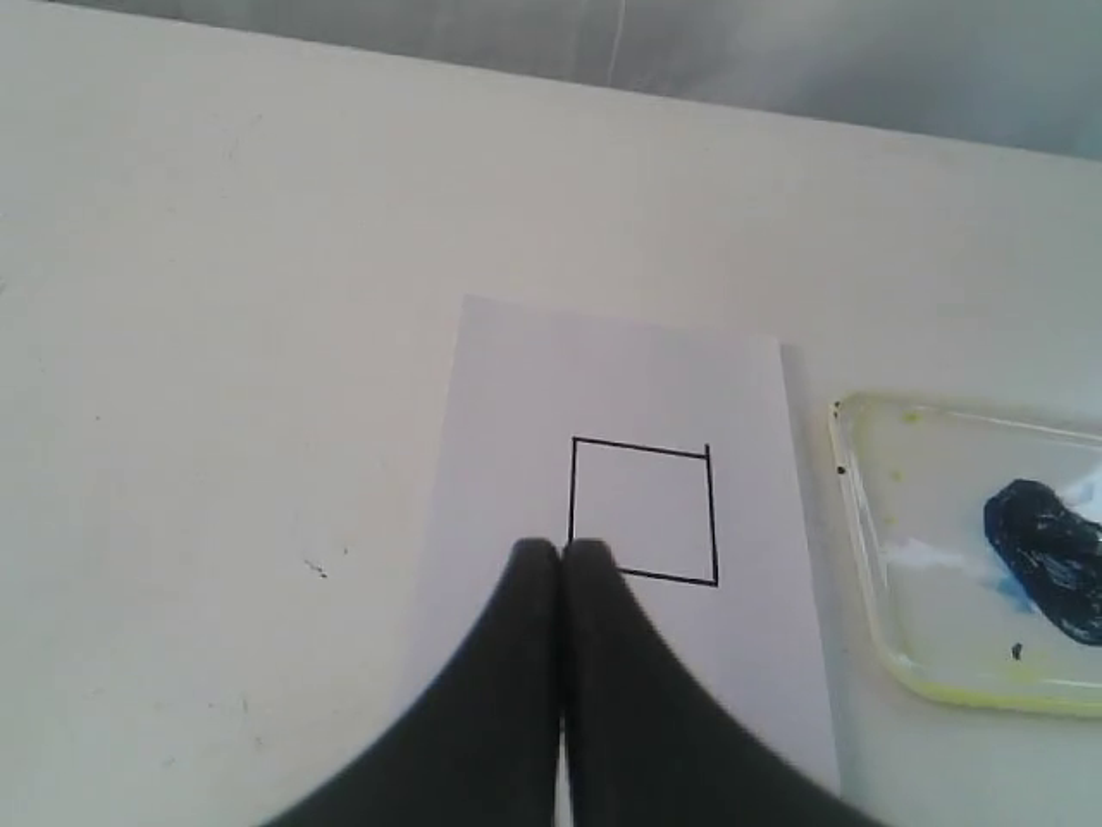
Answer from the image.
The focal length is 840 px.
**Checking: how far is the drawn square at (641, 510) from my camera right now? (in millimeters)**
Around 474 millimeters.

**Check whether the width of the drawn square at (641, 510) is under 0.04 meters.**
No.

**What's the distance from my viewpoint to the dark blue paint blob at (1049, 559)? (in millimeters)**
Around 492 millimeters.

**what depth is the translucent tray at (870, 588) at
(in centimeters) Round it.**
Around 47 centimeters.

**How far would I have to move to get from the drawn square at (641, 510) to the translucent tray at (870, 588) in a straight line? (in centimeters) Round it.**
Around 13 centimeters.

